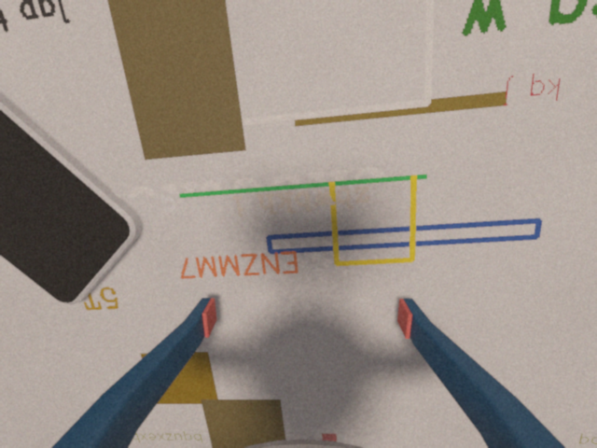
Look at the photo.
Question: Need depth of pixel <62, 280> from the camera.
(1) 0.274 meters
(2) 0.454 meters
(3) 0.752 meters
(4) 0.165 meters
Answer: (4) 0.165 meters

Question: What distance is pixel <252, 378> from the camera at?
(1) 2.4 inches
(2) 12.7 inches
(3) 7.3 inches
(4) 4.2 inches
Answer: (3) 7.3 inches

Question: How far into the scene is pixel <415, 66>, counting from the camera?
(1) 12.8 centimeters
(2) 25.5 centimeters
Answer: (1) 12.8 centimeters

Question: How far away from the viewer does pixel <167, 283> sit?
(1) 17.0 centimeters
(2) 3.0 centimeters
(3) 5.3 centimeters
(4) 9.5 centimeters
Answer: (1) 17.0 centimeters

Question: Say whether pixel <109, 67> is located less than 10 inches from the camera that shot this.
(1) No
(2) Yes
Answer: (2) Yes

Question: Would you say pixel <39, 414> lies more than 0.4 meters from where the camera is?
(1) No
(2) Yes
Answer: (1) No

